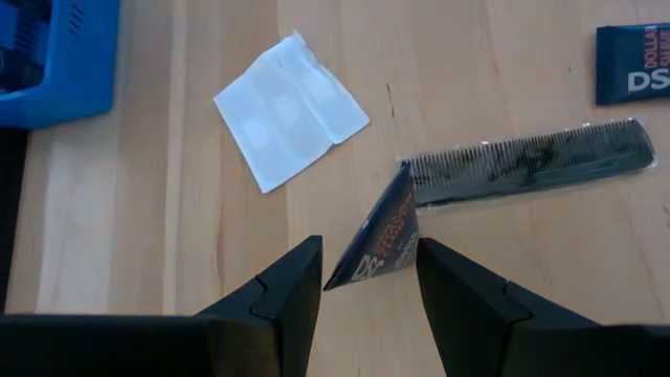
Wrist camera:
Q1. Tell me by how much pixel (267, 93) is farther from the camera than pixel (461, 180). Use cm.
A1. ~4.6 cm

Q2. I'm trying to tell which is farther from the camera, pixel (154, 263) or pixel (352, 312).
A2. pixel (154, 263)

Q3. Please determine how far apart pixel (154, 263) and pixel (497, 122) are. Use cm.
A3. ~24.1 cm

